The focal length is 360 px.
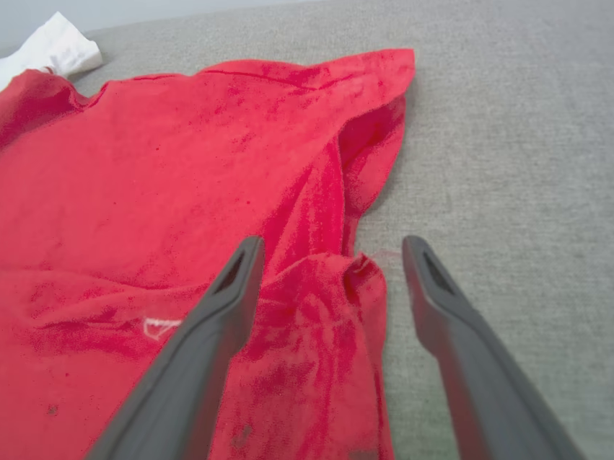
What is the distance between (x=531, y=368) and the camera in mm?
109

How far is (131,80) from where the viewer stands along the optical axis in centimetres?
22.7

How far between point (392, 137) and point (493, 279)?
3.20 inches

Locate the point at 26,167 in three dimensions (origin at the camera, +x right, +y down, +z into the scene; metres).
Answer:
(-0.164, -0.037, 0.211)

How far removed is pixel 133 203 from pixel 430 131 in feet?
0.498

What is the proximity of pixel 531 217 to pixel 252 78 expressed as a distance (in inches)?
6.32

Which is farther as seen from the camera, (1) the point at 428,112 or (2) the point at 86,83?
(2) the point at 86,83

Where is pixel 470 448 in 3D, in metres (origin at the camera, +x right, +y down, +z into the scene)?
(0.029, 0.039, 0.060)

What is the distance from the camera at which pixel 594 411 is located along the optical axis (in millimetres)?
100

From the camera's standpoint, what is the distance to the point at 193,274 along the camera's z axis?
0.489ft

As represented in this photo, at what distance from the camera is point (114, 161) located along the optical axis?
197mm

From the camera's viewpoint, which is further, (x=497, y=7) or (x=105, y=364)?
(x=497, y=7)

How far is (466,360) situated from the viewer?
0.066 meters

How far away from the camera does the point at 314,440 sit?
10.7 cm

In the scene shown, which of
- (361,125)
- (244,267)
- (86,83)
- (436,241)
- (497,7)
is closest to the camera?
(244,267)

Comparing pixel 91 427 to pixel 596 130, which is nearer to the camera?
pixel 91 427

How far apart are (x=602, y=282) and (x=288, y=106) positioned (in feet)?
0.538

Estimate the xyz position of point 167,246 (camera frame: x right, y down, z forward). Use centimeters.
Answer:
(-6.2, 0.7, 16.0)

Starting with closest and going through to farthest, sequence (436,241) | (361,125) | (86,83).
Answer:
(436,241)
(361,125)
(86,83)

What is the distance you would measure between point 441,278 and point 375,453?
0.056m

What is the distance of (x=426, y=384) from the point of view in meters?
0.112

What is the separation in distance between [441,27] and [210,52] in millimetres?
166

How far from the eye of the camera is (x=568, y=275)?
12.1cm
